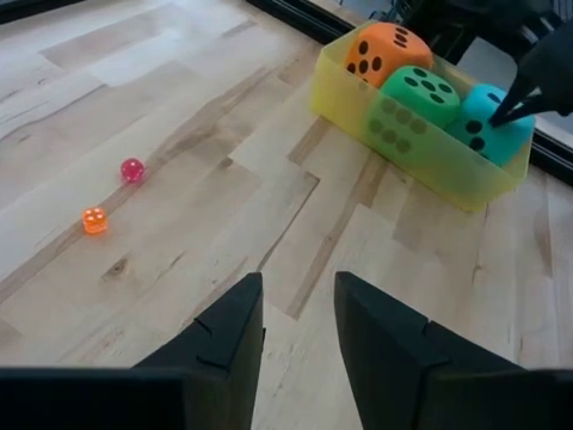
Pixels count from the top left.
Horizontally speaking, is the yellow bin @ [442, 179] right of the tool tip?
Yes
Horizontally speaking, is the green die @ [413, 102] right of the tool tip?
Yes
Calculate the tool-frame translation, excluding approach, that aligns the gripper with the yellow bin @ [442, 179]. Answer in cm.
18.1 cm right, then 4.8 cm down
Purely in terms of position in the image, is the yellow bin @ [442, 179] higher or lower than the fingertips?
Higher
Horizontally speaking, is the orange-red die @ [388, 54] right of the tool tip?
Yes
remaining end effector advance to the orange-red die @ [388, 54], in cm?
40.6 cm
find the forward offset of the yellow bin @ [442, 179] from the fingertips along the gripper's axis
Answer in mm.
314 mm
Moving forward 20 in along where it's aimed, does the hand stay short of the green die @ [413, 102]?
No
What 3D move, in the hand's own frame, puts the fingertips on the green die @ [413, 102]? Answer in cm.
14.2 cm right, then 3.3 cm up, then 32.1 cm forward
